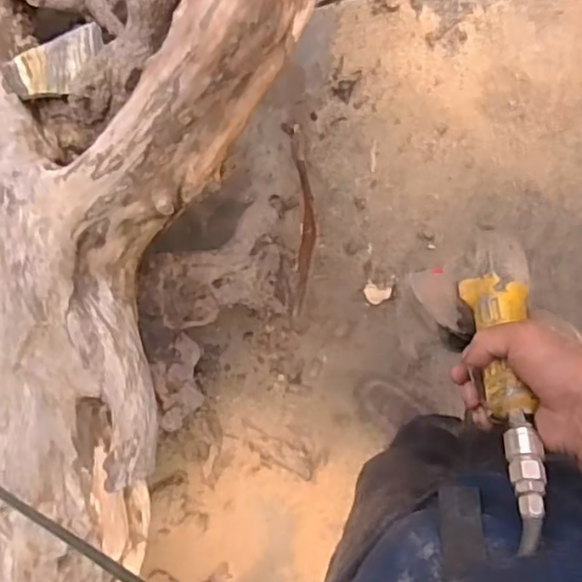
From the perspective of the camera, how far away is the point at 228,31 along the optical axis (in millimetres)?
737

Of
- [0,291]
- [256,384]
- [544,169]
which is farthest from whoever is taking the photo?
[256,384]

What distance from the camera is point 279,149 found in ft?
4.49

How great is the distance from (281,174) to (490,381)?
970 mm

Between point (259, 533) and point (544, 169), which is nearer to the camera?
point (544, 169)

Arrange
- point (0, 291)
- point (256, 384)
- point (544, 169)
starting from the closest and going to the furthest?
point (0, 291) → point (544, 169) → point (256, 384)

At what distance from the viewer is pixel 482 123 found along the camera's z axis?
1277 mm

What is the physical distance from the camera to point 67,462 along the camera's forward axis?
0.95 meters

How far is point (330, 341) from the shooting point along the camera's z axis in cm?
136.4

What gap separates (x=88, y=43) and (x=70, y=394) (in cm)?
49.4

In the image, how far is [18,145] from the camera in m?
0.88

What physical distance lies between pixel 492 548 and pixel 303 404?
941mm

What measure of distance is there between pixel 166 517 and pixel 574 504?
112.4 centimetres

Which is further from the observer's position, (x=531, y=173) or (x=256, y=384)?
(x=256, y=384)

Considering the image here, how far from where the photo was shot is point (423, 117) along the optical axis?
1.30 metres

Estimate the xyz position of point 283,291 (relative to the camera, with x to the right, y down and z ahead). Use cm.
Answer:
(-1.5, 0.2, 130.3)

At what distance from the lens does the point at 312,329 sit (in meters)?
1.39

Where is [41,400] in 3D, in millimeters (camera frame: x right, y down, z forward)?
(-358, 157, 916)

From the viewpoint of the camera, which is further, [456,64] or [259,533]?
[259,533]

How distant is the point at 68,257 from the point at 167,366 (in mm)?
322

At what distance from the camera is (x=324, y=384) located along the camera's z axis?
1.37 meters

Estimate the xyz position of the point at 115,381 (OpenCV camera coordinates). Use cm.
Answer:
(-24.5, 12.8, 89.3)

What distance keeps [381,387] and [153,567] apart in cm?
67.5
